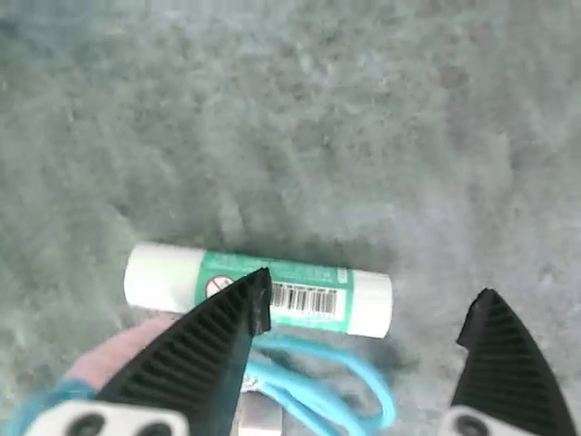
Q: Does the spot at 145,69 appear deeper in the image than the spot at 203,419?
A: Yep.
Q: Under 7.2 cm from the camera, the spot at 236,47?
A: Nope.
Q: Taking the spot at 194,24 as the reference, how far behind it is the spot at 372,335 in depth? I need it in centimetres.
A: 2.3
